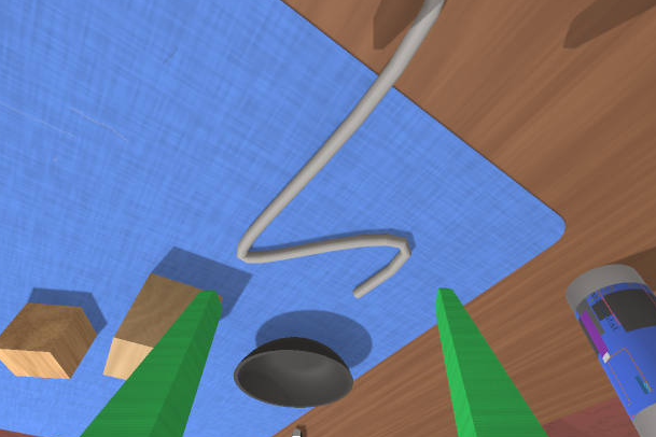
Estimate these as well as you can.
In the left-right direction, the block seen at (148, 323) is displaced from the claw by 11.1 centimeters to the left.
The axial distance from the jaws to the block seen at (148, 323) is 5.5 centimeters.
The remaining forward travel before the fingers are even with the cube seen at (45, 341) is 6.1 centimeters.
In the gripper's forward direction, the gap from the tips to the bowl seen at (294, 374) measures 8.6 centimeters.
